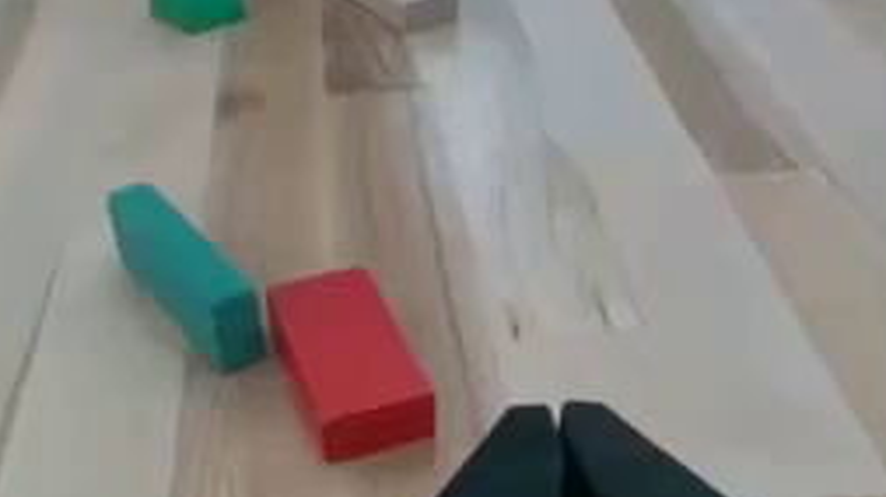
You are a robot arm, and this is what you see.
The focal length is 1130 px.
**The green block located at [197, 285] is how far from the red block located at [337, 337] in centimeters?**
About 4.3cm

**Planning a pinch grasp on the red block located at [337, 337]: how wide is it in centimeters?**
About 3.2cm

